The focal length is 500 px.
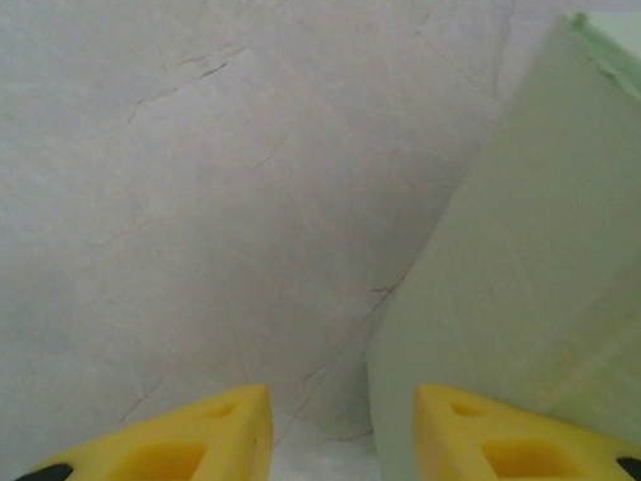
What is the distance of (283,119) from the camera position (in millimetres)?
140

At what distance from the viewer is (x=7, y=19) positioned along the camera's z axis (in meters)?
0.108

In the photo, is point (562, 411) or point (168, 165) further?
point (168, 165)

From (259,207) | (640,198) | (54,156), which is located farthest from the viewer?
(259,207)

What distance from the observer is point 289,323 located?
0.133 meters

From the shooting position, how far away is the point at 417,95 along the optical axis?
169 millimetres

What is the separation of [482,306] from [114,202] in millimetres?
82

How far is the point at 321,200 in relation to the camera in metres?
0.143

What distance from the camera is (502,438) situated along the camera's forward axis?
7.0 centimetres

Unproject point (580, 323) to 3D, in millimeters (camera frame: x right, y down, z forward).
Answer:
(35, 11, 66)

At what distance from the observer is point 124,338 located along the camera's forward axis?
0.112m

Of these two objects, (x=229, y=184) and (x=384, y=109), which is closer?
(x=229, y=184)

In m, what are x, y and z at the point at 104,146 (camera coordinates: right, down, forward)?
(-0.049, -0.022, 0.115)

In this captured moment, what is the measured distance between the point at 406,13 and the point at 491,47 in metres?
0.044

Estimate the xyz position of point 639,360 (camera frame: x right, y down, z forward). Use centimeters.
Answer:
(4.0, 1.5, 6.3)

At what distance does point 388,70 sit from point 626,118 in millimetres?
110

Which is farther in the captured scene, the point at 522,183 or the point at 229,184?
the point at 229,184

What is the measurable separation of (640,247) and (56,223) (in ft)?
0.350

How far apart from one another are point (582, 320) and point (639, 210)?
0.63 inches

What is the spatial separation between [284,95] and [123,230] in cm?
5.9

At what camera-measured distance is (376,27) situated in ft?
0.537

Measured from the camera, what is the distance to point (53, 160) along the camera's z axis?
0.359 ft

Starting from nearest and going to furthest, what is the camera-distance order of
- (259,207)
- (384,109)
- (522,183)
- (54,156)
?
(522,183)
(54,156)
(259,207)
(384,109)
